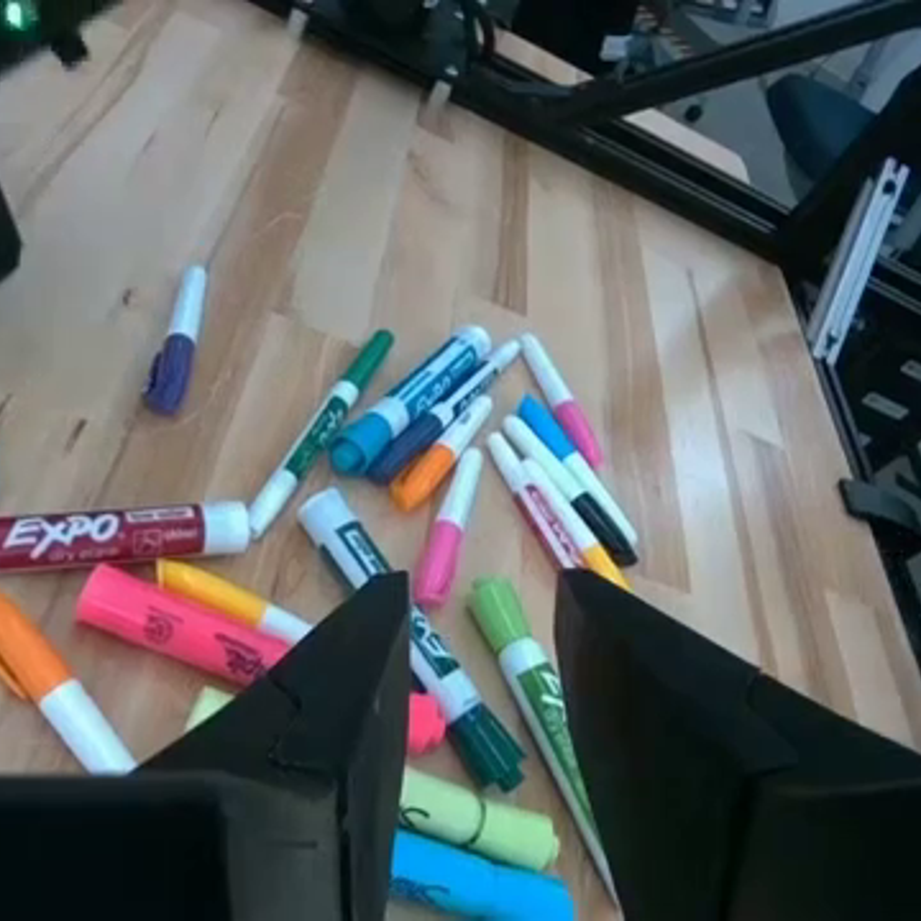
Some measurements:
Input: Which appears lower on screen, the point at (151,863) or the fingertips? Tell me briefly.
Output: In the 2D image, the point at (151,863) appears lower than the fingertips.
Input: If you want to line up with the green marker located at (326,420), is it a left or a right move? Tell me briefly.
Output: Should be left.
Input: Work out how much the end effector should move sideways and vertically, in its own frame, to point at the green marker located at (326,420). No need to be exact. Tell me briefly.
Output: Shift 5 cm left and 4 cm down.
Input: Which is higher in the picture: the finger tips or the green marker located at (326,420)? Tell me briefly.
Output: In the picture, the green marker located at (326,420) appears higher than the finger tips.
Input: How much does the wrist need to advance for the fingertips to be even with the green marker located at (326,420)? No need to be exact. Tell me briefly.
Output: Looks like 23 cm.
